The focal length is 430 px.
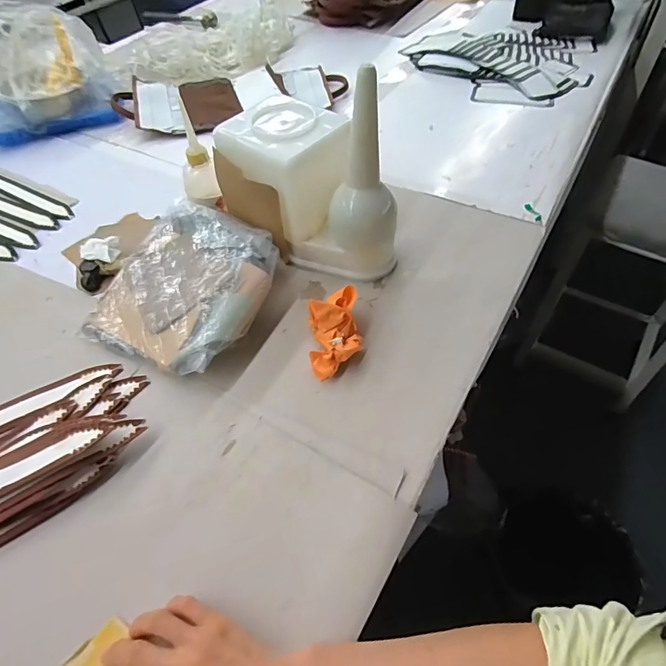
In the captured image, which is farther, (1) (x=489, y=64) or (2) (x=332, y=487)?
(1) (x=489, y=64)

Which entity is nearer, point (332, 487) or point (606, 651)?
point (606, 651)

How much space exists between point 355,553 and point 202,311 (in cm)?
30.6

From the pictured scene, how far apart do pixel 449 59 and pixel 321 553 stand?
1.135 m

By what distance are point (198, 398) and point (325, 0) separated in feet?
4.417

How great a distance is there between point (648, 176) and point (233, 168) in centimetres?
101.6

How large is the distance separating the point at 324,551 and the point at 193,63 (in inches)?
46.30

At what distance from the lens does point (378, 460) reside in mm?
428

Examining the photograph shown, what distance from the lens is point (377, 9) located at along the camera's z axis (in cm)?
127.2

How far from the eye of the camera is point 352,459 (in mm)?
430

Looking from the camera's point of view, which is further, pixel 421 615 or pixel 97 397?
pixel 421 615

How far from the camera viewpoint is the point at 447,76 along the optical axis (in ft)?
3.346

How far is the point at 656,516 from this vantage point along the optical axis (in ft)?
3.535

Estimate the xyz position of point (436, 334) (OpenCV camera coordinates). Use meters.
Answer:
(0.124, 0.002, 0.524)

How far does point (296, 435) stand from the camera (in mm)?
451

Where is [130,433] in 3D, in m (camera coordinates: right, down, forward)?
(-0.209, 0.104, 0.447)

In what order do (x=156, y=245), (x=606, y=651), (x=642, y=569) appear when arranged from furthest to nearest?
1. (x=642, y=569)
2. (x=156, y=245)
3. (x=606, y=651)

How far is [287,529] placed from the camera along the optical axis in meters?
0.396

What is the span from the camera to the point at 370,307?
0.562 meters

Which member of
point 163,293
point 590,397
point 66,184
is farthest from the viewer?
point 590,397

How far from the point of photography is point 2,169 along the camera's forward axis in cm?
85.7

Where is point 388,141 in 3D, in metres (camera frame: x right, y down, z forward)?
(0.109, -0.374, 0.848)

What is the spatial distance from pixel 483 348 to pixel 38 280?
636 millimetres
